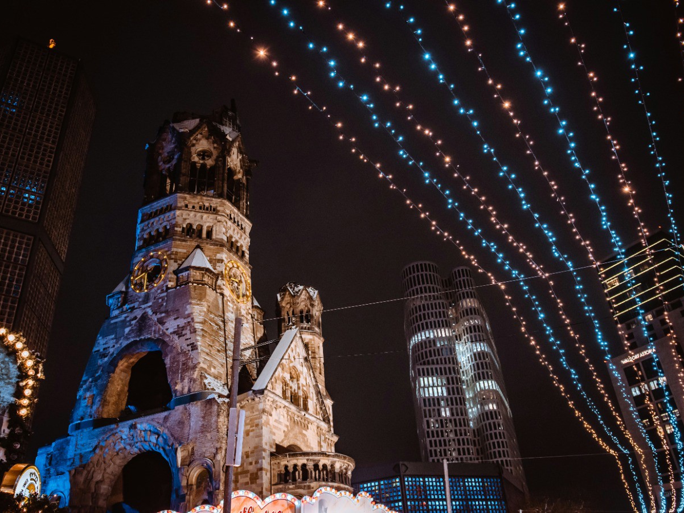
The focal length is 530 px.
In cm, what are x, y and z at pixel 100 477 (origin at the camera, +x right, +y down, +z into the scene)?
(-1233, 1127, 2655)

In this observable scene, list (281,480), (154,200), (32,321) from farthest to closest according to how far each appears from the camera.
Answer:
(32,321), (154,200), (281,480)

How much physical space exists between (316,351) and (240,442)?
25486 millimetres

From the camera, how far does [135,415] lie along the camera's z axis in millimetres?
27514

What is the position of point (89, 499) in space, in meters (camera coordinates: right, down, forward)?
(-12.53, 12.05, 25.79)

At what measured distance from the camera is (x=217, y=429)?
82.0ft

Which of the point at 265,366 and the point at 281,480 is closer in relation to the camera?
the point at 281,480

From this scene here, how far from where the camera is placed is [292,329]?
32790 millimetres

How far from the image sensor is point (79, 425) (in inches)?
1103

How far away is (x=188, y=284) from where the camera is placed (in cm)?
3080

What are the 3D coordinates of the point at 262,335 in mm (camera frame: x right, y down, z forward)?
(-5870, 5746, 38452)

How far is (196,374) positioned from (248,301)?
28.1 feet

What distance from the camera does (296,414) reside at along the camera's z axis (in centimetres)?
2892

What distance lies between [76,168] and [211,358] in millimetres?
46658

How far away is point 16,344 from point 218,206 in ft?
67.6

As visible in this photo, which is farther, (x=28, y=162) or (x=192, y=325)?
(x=28, y=162)

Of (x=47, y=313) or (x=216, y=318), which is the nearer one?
(x=216, y=318)

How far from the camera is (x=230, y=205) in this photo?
3679 centimetres

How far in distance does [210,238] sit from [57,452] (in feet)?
49.3

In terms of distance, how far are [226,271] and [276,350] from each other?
6514mm

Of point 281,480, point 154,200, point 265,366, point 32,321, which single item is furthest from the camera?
point 32,321

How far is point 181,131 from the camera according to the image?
38786 mm

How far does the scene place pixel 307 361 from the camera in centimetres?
3257
